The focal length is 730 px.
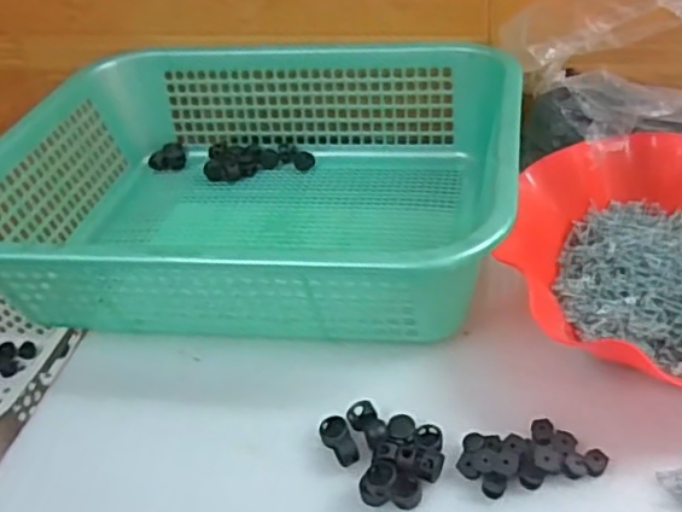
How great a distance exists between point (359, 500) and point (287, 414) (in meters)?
0.072

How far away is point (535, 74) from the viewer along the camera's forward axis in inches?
22.81

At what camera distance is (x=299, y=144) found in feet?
2.265

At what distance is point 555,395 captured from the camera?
435mm

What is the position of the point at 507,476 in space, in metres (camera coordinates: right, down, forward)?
(0.091, 0.120, 0.394)

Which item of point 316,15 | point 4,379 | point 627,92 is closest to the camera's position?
point 627,92

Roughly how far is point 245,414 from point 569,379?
202 mm

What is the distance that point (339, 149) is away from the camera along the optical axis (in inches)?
26.81

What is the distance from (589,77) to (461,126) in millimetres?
130

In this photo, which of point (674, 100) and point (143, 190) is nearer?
point (674, 100)

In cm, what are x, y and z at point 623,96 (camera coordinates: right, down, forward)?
(20.7, -11.7, 50.7)

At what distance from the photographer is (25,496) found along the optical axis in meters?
0.445

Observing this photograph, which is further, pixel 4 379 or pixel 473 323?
pixel 4 379

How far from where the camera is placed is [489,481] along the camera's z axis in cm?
39.7

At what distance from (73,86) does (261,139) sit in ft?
0.540

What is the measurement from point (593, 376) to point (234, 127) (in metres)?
0.410

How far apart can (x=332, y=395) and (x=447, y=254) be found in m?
0.124

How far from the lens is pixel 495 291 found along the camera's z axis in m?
0.510

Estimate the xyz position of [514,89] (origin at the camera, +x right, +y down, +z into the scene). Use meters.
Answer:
(0.132, -0.126, 0.535)

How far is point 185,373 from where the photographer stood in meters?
0.503

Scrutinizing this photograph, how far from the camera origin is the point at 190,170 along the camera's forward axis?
0.705 meters

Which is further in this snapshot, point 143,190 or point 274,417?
point 143,190

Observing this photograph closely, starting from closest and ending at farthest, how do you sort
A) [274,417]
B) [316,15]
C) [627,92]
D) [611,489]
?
[611,489] → [274,417] → [627,92] → [316,15]
